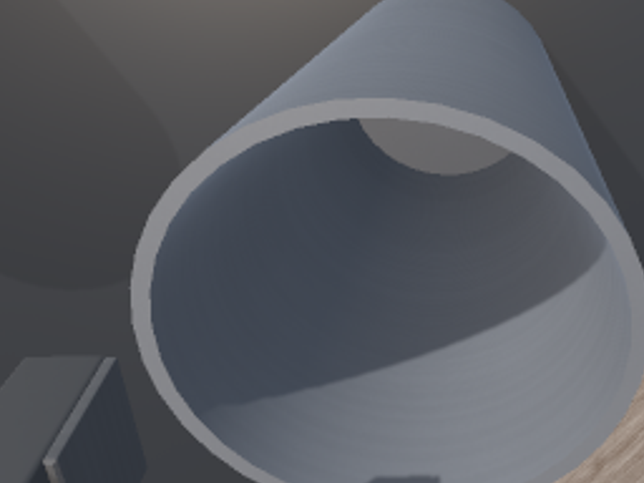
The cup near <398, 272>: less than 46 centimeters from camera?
Yes.
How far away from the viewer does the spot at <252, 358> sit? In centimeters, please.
About 16.7 centimeters.
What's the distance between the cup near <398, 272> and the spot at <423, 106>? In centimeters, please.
About 9.1 centimeters.
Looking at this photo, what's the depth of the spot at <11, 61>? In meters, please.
About 0.245 meters.
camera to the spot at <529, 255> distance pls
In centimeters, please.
About 18.7 centimeters.
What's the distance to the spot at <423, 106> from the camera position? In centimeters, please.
About 11.3 centimeters.
